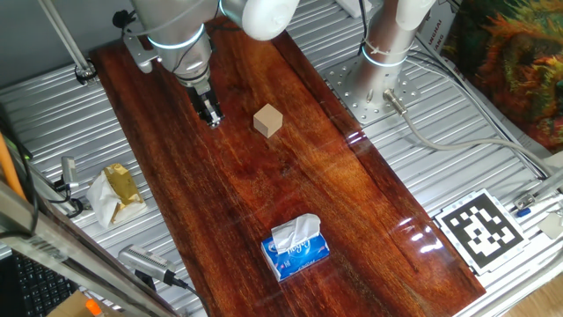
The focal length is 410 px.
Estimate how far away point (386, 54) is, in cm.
104.7
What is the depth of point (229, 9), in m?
0.637
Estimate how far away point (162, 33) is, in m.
0.660
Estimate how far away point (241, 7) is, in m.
0.614
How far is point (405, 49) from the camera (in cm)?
104.4
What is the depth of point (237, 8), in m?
0.620
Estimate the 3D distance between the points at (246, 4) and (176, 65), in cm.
19.6
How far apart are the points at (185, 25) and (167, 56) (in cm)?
7.9
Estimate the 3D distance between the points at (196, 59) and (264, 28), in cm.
16.4
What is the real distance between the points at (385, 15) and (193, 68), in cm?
49.4
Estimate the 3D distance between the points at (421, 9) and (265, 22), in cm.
47.9
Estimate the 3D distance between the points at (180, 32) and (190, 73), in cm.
9.9
